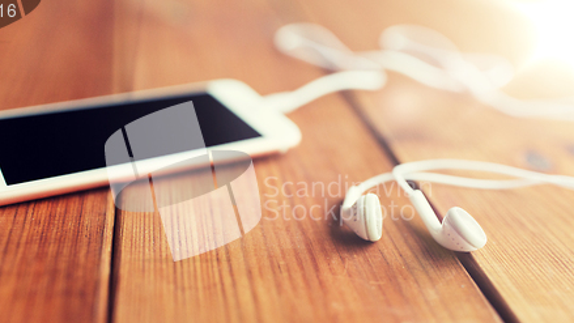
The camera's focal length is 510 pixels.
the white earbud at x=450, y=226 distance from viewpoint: 159 millimeters
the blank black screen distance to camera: 201 millimeters
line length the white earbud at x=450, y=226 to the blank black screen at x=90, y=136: 137 millimeters
